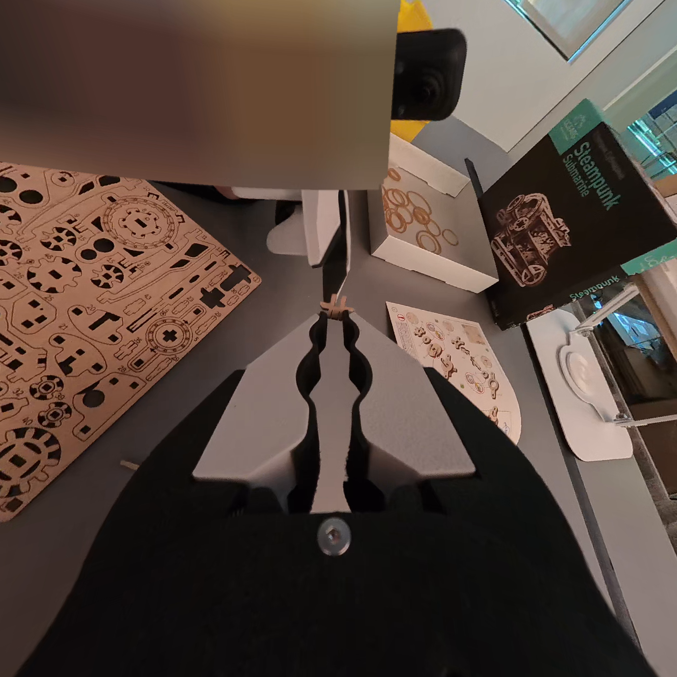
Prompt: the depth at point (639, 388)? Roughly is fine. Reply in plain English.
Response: The distance from the camera to point (639, 388) is 211 centimeters.

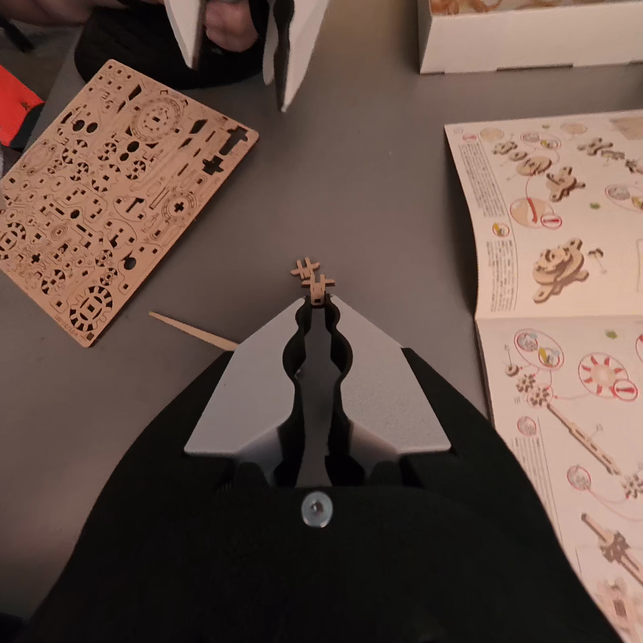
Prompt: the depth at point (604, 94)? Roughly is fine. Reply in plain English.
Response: The distance from the camera to point (604, 94) is 19 centimeters.

